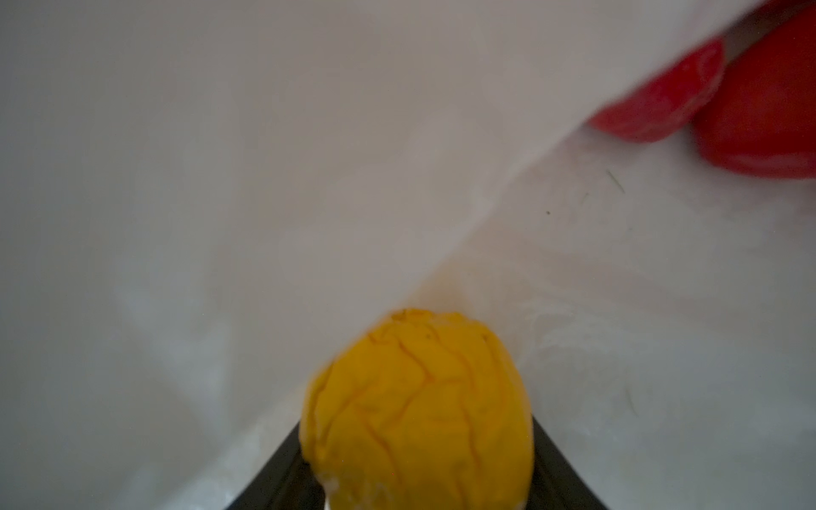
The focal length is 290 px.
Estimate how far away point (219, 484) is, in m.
0.137
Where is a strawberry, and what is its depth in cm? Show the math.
Location: (644, 117)
Endpoints: (654, 78), (683, 125)
Size in pixels = √((683 − 654)² + (125 − 78)²) = 55 px
Real size ≈ 1.7 cm
Distance = focal length × real size ÷ size in pixels = 290 × 1.7 ÷ 55 = 9.0 cm
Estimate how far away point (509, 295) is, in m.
0.111
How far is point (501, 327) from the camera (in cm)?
11.1
